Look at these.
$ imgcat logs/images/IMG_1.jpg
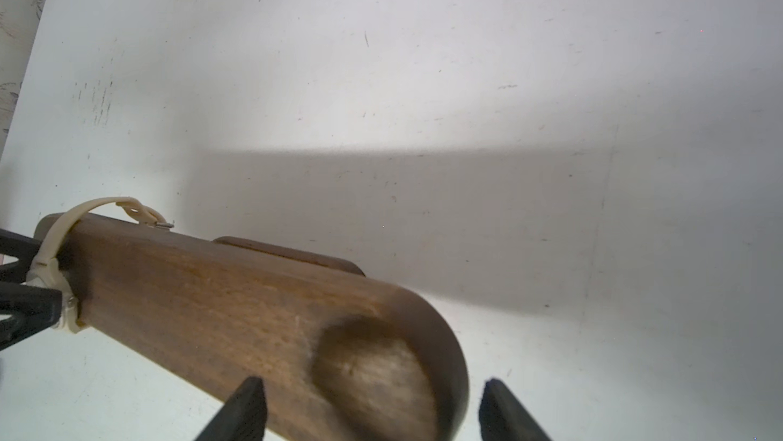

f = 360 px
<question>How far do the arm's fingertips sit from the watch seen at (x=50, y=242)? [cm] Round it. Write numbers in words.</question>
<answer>Eighteen centimetres</answer>
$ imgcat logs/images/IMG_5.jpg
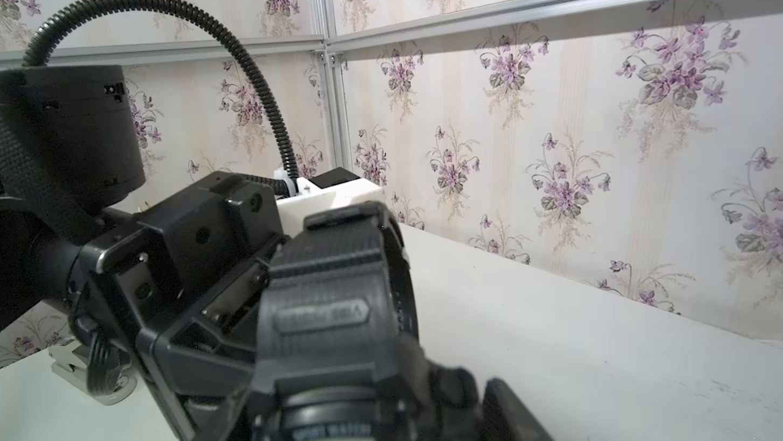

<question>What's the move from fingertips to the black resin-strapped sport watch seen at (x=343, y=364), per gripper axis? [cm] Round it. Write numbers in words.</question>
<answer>Left by zero centimetres; up by three centimetres; back by one centimetre</answer>
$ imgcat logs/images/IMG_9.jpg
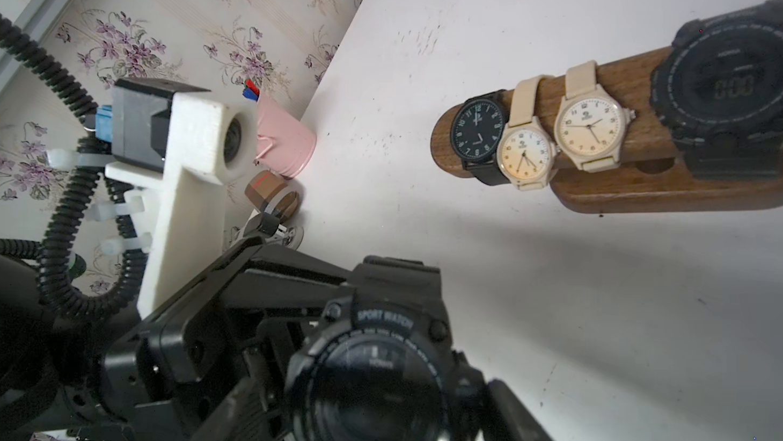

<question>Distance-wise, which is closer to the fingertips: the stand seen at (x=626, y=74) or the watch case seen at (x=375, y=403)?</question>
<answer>The watch case</answer>
